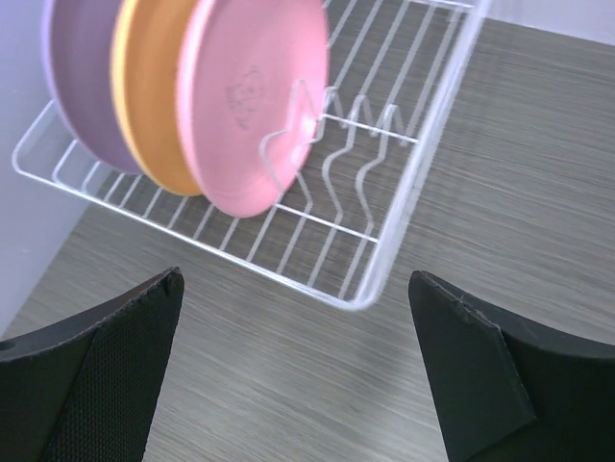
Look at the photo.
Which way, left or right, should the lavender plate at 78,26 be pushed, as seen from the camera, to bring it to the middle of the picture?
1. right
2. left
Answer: 1.
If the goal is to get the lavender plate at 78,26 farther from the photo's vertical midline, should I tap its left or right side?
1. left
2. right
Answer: 2.
